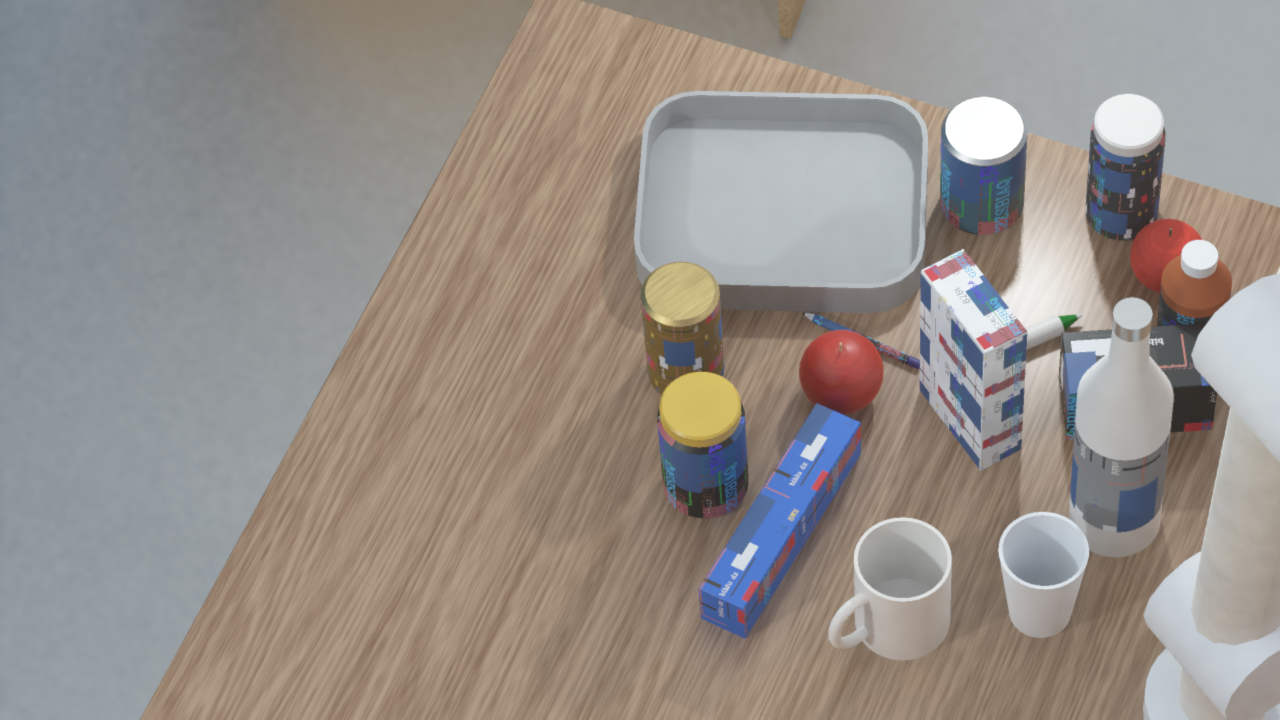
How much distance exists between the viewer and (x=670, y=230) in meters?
3.454

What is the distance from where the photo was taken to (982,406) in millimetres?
3220

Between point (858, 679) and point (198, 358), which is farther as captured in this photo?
point (198, 358)

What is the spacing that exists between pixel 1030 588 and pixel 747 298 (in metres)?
0.416

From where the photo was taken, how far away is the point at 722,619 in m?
3.217

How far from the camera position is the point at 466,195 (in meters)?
3.491

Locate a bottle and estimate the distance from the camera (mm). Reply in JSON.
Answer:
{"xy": [1121, 440], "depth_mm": 3100}

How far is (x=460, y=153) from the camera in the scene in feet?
11.541

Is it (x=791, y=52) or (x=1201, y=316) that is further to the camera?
(x=791, y=52)

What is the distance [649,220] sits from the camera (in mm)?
3462

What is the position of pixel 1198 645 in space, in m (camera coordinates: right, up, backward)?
(0.429, -0.219, -3.015)

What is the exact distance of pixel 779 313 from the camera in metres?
3.402

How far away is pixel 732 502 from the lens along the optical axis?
129.02 inches

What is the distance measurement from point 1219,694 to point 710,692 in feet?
1.413

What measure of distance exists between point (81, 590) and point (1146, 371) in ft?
5.103

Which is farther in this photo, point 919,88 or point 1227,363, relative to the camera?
point 919,88

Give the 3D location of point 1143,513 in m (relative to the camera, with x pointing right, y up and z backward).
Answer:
(0.410, -0.125, -3.200)

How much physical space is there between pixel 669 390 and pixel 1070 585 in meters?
0.364

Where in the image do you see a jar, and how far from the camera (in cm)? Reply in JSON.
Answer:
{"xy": [1125, 166], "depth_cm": 333.0}
